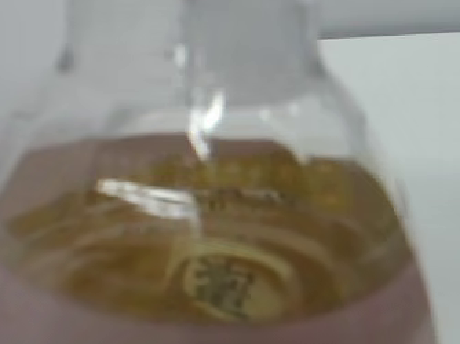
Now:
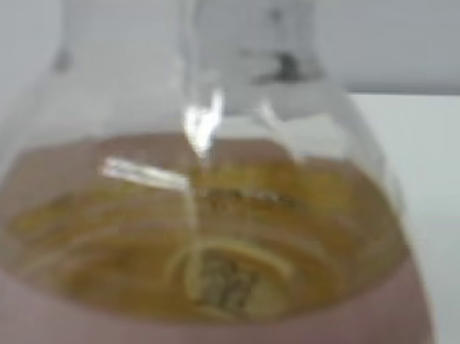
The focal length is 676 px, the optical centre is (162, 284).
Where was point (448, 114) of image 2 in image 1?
[441, 81]
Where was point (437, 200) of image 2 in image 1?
[432, 169]
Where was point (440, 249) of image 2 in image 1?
[436, 220]
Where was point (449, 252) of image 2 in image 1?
[446, 223]
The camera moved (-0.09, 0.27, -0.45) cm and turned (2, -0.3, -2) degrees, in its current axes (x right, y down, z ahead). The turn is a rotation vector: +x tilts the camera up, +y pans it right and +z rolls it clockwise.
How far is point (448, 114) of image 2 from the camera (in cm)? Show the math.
Same point in image 1: (441, 81)
Lens distortion: small
Corrected for the turn = (441, 81) rotated by (-2, 0.3, 2) degrees = (449, 116)
Parallax in y = 116 - 114 = 2 px, too small to triangulate
Depth by eye ~ 52.4 cm
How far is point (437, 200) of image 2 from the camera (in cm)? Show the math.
Same point in image 1: (432, 169)
Lens distortion: small
Corrected for the turn = (432, 169) rotated by (-2, 0.3, 2) degrees = (438, 202)
Parallax in y = 202 - 200 = 2 px, too small to triangulate
Depth by eye ~ 42.3 cm
